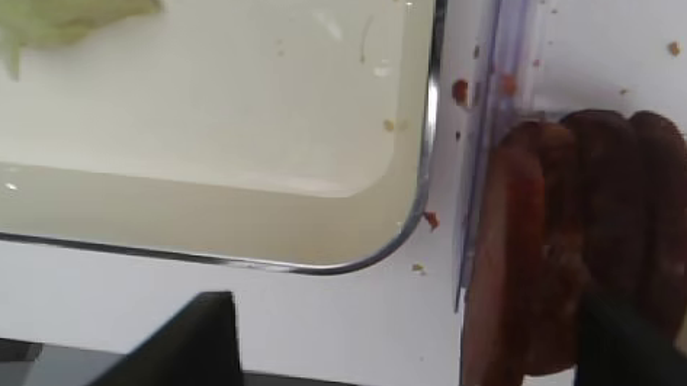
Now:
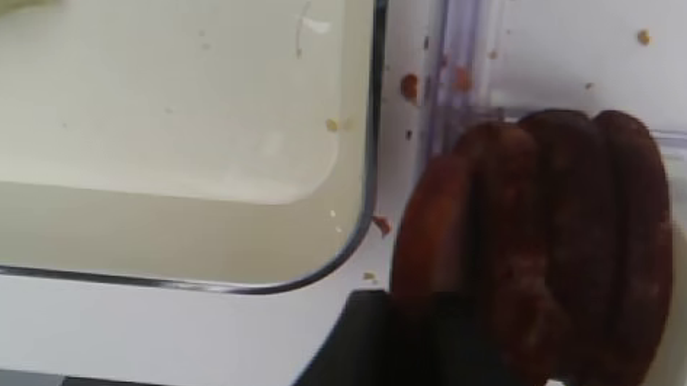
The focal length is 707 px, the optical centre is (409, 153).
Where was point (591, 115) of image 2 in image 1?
[626, 116]
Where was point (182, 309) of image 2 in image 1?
[247, 294]
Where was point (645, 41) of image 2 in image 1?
[675, 52]
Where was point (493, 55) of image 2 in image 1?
[536, 64]
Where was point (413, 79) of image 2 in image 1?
[463, 84]
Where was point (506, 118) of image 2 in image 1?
[547, 119]
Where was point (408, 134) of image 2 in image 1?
[457, 135]
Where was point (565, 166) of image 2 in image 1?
[601, 156]
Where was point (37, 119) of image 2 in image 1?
[131, 116]
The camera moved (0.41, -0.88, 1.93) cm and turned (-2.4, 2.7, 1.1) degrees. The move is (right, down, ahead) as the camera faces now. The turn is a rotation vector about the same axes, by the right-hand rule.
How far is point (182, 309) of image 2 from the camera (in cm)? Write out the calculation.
Match in image 1: (247, 294)
Lens distortion: small
With the camera's turn undone = (247, 294) rotated by (2.4, -2.7, -1.1) degrees = (215, 268)
Parallax in y = 268 - 309 = -41 px
Pixels from centre = 268 - 153 = 115 px
Depth = (focal length · move down - pixels from centre · move ahead) / parallax = (707 · (-0.88) - 115 · 1.93) / (-41) = (-622.16 - 221.95) / (-41) = -844.11 / (-41) = 20.6 cm
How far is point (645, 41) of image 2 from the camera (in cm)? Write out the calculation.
Match in image 1: (675, 52)
Lens distortion: small
With the camera's turn undone = (675, 52) rotated by (2.4, -2.7, -1.1) degrees = (637, 19)
Parallax in y = 19 - 41 = -22 px
Pixels from centre = 19 - 153 = -134 px
Depth = (focal length · move down - pixels from centre · move ahead) / parallax = (707 · (-0.88) - (-134) · 1.93) / (-22) = (-622.16 - (-258.62)) / (-22) = -363.54 / (-22) = 16.5 cm
